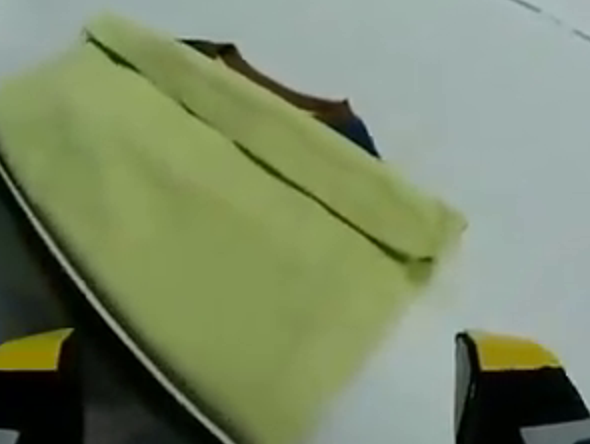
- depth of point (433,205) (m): 0.240
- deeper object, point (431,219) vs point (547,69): point (547,69)
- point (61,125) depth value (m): 0.272
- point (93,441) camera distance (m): 0.176
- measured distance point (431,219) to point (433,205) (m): 0.011
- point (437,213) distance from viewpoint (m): 0.236
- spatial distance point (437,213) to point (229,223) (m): 0.120
